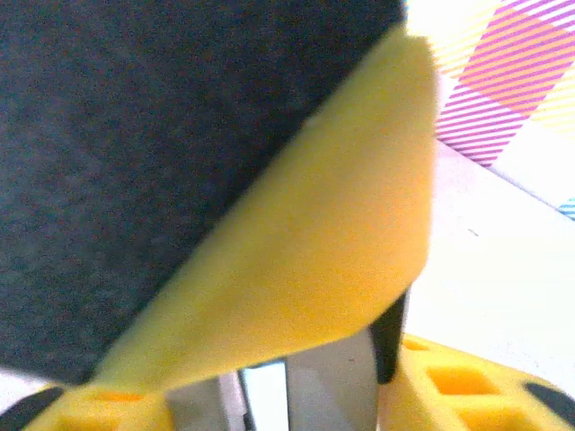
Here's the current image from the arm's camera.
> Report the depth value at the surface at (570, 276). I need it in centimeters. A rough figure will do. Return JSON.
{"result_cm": 36}
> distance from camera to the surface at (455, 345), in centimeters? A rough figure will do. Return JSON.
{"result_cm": 32}
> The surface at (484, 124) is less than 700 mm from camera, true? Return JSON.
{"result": true}
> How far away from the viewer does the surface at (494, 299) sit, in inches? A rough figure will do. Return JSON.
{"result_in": 14}
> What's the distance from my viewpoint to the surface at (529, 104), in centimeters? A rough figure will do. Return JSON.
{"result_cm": 38}
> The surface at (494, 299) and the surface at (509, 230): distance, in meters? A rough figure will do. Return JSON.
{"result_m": 0.09}
